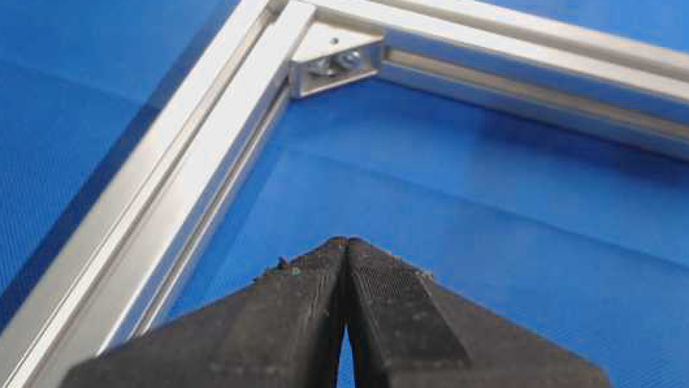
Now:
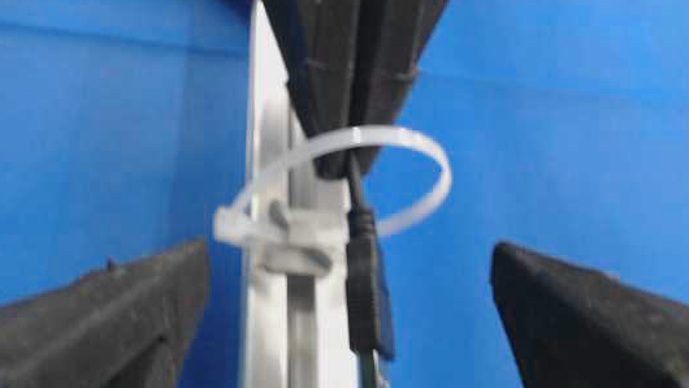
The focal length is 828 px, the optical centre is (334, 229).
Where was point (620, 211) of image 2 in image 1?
out of view
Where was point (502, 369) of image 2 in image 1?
out of view
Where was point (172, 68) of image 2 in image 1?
out of view
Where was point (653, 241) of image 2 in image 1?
out of view
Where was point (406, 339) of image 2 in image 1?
out of view
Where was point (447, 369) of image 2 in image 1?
out of view
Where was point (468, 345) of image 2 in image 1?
out of view
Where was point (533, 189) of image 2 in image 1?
out of view
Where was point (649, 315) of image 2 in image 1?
on the gripper
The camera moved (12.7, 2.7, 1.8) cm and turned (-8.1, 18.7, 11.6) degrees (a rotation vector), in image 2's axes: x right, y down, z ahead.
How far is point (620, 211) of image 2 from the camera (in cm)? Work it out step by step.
In image 1: out of view, so can't triangulate
Depth by eye ≈ 30.2 cm
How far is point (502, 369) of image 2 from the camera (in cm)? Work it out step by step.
In image 1: out of view, so can't triangulate
Depth by eye ≈ 25.4 cm
